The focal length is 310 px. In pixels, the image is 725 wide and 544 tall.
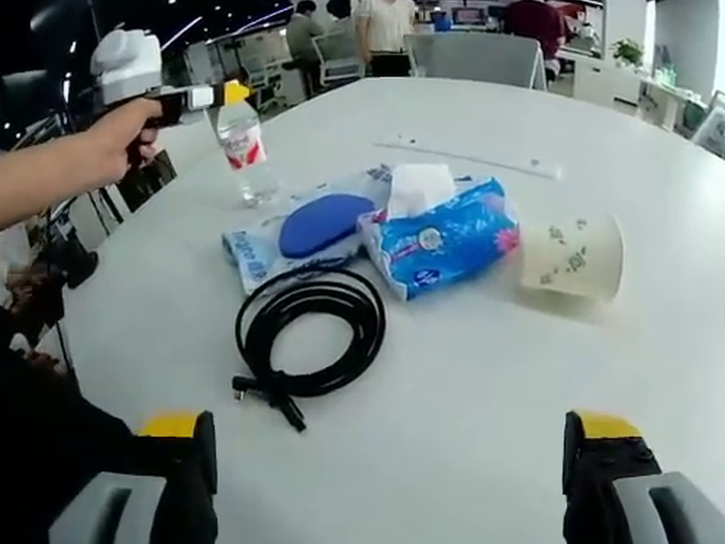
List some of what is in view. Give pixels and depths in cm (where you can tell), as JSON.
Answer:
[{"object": "blue lid", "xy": [313, 228], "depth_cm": 32.9}, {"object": "white power strip", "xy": [470, 158], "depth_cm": 41.7}, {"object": "tipped paper cup", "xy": [572, 257], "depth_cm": 18.9}, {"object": "blue tissue pack", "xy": [447, 238], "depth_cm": 25.4}, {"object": "coiled black cable", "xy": [309, 332]}, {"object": "white table", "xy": [705, 361]}]

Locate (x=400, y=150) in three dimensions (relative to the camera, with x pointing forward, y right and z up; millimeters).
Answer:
(468, 60, 197)

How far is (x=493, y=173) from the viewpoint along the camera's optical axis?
1.245 ft

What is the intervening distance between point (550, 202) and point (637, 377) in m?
0.232

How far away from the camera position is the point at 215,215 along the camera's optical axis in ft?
1.419

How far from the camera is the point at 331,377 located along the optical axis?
20.5cm

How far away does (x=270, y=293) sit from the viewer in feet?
0.939

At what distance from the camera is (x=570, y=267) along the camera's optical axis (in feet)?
0.627

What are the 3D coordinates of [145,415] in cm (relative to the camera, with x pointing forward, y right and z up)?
(21.2, -20.5, -13.0)

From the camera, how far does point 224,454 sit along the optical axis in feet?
0.602

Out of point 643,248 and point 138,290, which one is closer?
point 643,248

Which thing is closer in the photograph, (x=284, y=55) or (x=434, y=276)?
(x=434, y=276)

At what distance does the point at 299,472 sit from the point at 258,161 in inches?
14.36

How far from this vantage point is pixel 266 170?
400 millimetres

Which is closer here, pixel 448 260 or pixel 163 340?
pixel 448 260

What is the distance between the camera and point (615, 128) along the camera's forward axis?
1.603 feet

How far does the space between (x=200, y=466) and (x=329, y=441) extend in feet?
0.431

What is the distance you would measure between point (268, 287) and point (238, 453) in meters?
0.156
